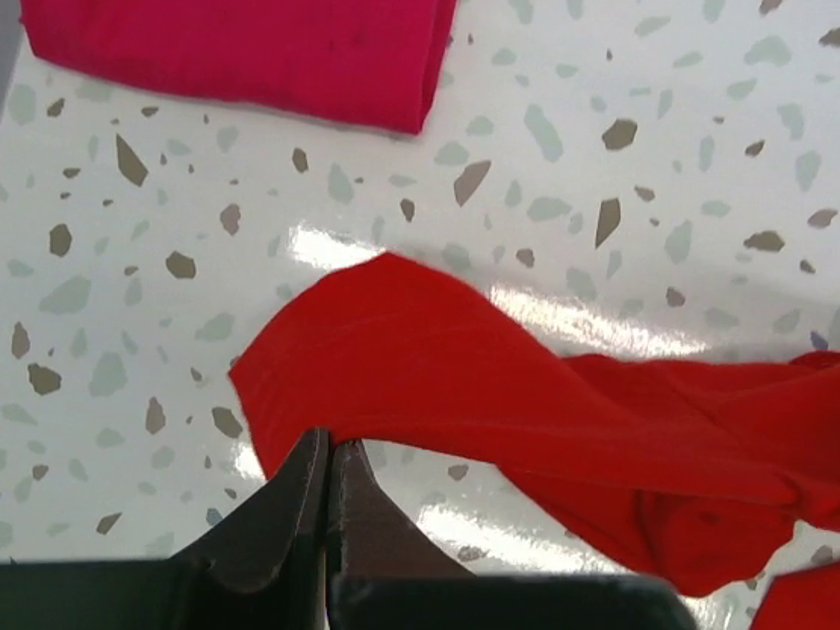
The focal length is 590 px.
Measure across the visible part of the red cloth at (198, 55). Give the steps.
Real size ~ 22.8 cm
Edge pixels: (37, 55), (442, 55)
Apparent size = 442 - 37 = 405 px
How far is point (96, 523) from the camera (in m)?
0.34
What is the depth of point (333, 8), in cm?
29.3
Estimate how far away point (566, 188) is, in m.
0.31
